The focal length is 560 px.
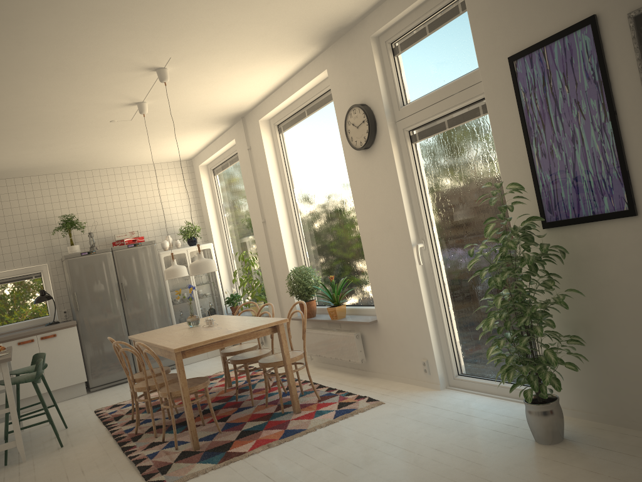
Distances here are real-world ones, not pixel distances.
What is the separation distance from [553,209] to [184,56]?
2924 millimetres

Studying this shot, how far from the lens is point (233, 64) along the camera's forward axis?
4.69 metres

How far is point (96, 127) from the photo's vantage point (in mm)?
5733

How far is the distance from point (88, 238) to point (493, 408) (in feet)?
19.6

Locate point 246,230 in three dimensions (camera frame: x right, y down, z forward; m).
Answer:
(-1.01, -0.08, 7.51)

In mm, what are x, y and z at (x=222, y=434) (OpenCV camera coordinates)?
(-738, 1486, 4183)

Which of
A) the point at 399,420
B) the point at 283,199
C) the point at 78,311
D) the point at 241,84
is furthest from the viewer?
the point at 78,311

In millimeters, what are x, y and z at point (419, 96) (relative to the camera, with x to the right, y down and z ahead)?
(717, -1022, 4063)

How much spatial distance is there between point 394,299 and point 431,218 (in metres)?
0.79

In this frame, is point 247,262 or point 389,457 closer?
point 389,457

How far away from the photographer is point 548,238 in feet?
10.4

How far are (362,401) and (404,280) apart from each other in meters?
1.00

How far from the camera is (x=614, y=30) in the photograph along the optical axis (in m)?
2.65

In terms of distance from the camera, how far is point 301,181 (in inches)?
234

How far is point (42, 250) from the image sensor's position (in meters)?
7.32

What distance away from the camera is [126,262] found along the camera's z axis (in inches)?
288

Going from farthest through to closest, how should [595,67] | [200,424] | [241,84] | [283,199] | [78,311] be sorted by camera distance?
[78,311]
[283,199]
[241,84]
[200,424]
[595,67]

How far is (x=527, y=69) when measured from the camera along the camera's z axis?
3.08 m

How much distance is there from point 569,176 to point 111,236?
21.0ft

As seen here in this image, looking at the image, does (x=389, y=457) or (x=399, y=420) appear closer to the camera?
(x=389, y=457)

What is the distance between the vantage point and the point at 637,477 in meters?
2.43

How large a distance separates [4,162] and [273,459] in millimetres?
4928

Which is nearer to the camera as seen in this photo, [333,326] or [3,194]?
[333,326]
